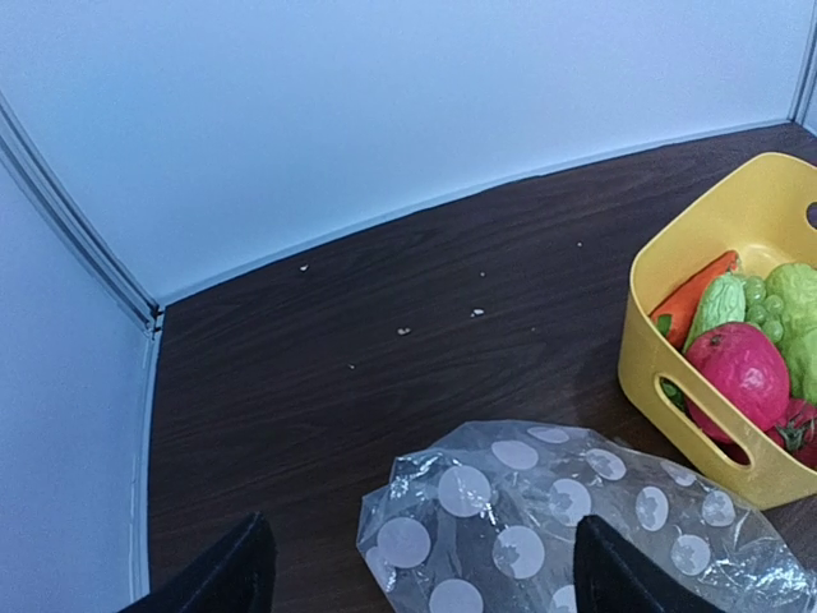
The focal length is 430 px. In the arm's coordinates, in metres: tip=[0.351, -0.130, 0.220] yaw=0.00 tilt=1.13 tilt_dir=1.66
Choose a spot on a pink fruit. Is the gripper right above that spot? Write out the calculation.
Pink fruit: at (735, 358)
Where the gripper would land: (463, 579)
Error right in the picture ≈ 0.169 m
Error up in the picture ≈ 0.097 m
Picture right, in the arm's axes = (cos(yaw), sin(yaw)) = (cos(0.00), sin(0.00)) = (1.000, 0.000)
Picture up, in the arm's axes = (-sin(yaw), cos(yaw)) = (0.000, 1.000)
Move = error right × picture right + error up × picture up = 0.169 × (1.000, 0.000) + 0.097 × (0.000, 1.000) = (0.169, 0.097) m
New position = tip + move = (0.351, -0.130) + (0.169, 0.097) = (0.520, -0.033) m
Length of the move = √(0.169² + 0.097²) = 0.195 m
Lined up (within 0.02 m)? 0.195 ≥ 0.02, so no
